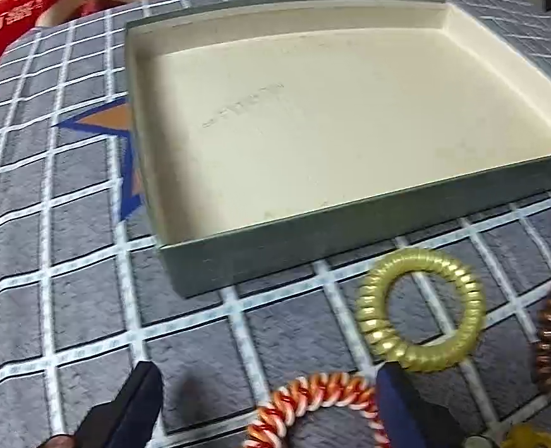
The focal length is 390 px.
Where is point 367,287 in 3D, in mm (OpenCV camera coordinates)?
(40, 27, 163)

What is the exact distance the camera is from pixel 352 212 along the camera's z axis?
0.155 meters

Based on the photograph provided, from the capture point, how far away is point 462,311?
0.159 meters

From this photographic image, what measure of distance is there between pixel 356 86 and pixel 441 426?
0.231 m

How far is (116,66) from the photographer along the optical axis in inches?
11.09

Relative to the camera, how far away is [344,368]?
144 mm

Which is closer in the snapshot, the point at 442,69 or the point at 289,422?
the point at 289,422

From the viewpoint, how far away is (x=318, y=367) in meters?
0.144

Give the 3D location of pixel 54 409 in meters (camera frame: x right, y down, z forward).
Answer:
(-0.091, 0.073, 0.128)

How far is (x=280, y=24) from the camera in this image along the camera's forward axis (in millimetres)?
295

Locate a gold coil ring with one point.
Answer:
(419,309)

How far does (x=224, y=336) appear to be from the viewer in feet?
0.496

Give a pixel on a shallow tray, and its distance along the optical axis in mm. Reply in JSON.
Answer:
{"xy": [390, 239], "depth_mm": 183}

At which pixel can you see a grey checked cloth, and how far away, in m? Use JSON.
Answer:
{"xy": [42, 277], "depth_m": 0.165}

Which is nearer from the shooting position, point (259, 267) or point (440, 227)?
point (259, 267)

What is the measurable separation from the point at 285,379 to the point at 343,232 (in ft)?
0.214

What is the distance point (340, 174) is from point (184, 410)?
13.8cm

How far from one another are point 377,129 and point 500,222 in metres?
0.091

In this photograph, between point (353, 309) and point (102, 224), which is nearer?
point (353, 309)

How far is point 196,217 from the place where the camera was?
0.606 feet
